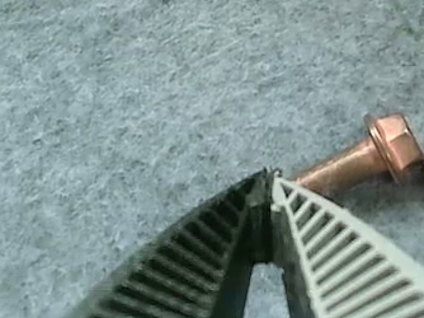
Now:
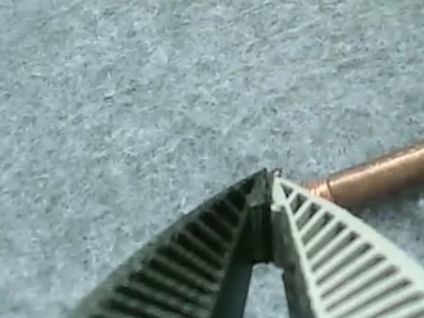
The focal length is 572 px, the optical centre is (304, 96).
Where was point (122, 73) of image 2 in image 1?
[49, 114]
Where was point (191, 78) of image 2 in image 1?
[117, 112]
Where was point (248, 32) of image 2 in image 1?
[169, 61]
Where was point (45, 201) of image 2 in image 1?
out of view
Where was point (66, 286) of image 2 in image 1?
out of view
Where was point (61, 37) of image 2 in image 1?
out of view
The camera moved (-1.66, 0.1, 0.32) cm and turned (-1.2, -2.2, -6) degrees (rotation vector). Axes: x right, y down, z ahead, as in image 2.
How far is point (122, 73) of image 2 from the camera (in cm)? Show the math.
In image 1: (49, 114)
Lens distortion: small
With the camera's turn undone = (49, 114) rotated by (1.2, 2.2, 6) degrees = (75, 77)
Shift in x = 75 - 122 = -47 px
Pixels from centre = 75 - 304 = -229 px
Depth = (focal length · move right - pixels from centre · move ahead) / shift = (572 · (-1.66) - (-229) · 0.32) / (-47) = (-949.52 - (-73.28)) / (-47) = -876.24 / (-47) = 18.6 cm
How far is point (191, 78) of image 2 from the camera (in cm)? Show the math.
In image 1: (117, 112)
Lens distortion: small
With the camera's turn undone = (117, 112) rotated by (1.2, 2.2, 6) degrees = (141, 82)
Shift in x = 141 - 191 = -50 px
Pixels from centre = 141 - 304 = -163 px
Depth = (focal length · move right - pixels from centre · move ahead) / shift = (572 · (-1.66) - (-163) · 0.32) / (-50) = (-949.52 - (-52.16)) / (-50) = -897.36 / (-50) = 17.9 cm
